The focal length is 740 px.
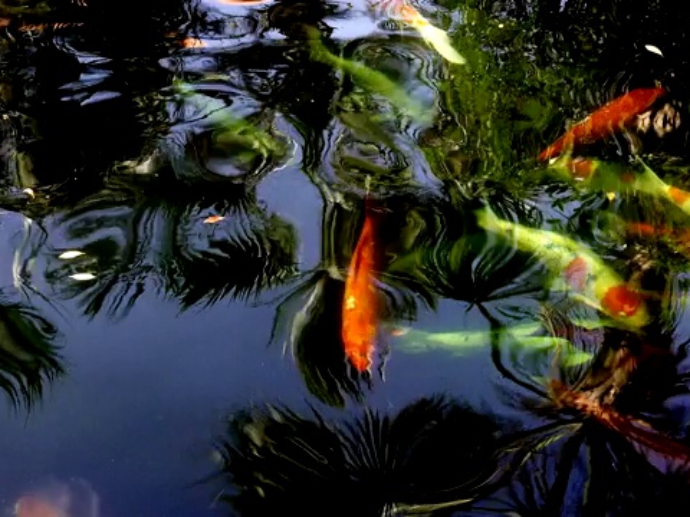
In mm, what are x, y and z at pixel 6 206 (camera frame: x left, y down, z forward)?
(1027, -159, 2221)

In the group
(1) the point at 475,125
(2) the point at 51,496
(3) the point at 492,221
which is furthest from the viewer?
(1) the point at 475,125

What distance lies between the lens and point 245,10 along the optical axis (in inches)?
133

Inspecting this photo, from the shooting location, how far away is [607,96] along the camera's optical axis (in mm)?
2750

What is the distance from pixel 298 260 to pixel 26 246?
78 cm

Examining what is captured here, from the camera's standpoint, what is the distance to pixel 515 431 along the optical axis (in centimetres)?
164

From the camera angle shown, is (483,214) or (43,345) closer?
(43,345)

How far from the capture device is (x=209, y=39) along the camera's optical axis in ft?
10.4

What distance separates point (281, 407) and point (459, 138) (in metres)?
1.27

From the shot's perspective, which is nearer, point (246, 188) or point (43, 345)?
point (43, 345)

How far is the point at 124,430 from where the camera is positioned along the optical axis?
5.35 ft

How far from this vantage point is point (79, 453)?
158 cm

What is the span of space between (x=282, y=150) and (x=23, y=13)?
1.65 m

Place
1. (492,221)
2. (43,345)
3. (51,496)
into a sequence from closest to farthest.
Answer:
(51,496)
(43,345)
(492,221)

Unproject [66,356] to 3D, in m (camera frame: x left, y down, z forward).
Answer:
(0.68, 0.24, 1.79)

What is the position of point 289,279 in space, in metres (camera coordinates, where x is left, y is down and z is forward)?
(0.15, 0.06, 1.99)

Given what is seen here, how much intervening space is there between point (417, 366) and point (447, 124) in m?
1.15

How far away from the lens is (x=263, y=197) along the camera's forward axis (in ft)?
7.49

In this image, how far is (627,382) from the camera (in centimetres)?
173

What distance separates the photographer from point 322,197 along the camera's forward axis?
7.48ft

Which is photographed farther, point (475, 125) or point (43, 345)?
point (475, 125)

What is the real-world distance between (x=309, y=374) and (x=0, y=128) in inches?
62.1

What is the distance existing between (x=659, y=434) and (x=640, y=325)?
324 millimetres
